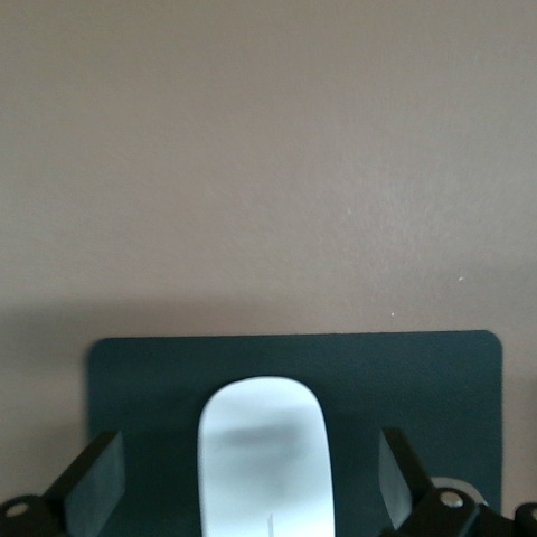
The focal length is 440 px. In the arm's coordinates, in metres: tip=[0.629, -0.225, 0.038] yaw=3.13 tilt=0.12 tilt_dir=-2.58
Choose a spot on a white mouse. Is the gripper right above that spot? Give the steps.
White mouse: at (264, 453)
Going straight down, the gripper lands at: (251, 406)
Gap right in the image ≈ 0.005 m
Gap up in the image ≈ -0.021 m
Image right, in the arm's axes = (cos(yaw), sin(yaw)) = (cos(3.13), sin(3.13)) = (-1.000, 0.012)
Image up, in the arm's axes = (-sin(yaw), cos(yaw)) = (-0.012, -1.000)
Move = gap right × image right + gap up × image up = 0.005 × (-1.000, 0.012) + (-0.021) × (-0.012, -1.000) = (-0.005, 0.021) m
Goal = tip + move = (0.629, -0.225) + (-0.005, 0.021) = (0.624, -0.204) m
Length of the move = √((-0.005)² + 0.021²) = 0.022 m
Lined up (within 0.02 m)? 0.022 ≥ 0.02, so no
